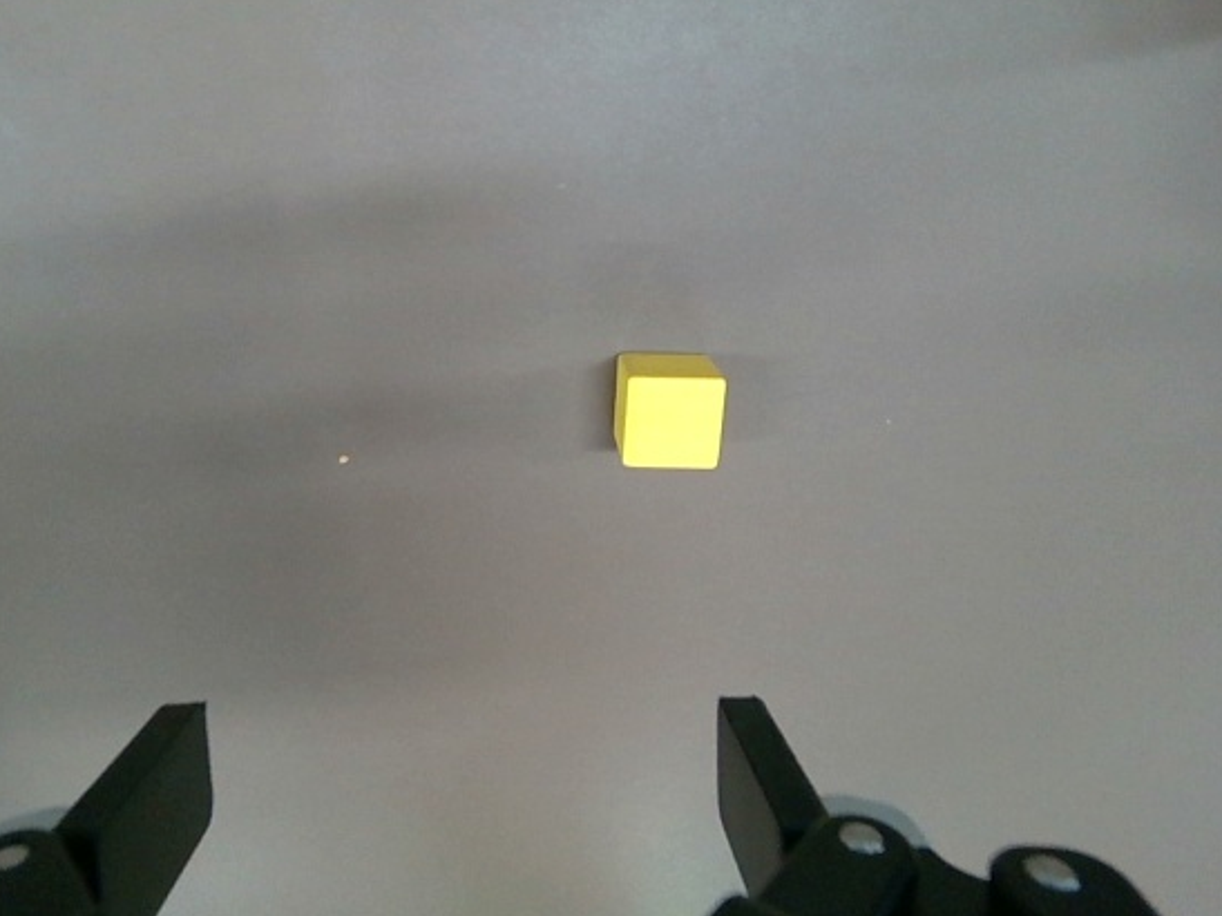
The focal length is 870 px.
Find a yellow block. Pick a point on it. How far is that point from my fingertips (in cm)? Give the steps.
Where the fingertips would meet: pixel (464, 716), depth ≈ 16.4 cm
Yellow block: pixel (666, 392), depth ≈ 44.0 cm
Ahead = object depth - fingertip depth = 44.0 - 16.4 = 27.6 cm
Right of the fingertips ≈ 8.4 cm
Down from the fingertips ≈ -6.4 cm
Straight-line distance = √(ahead² + right² + down²) = √(27.6² + 8.4² + (-6.4)²) = 29.6 cm
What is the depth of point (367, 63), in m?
0.43
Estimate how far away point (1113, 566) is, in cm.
52.1
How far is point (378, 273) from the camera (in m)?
0.47
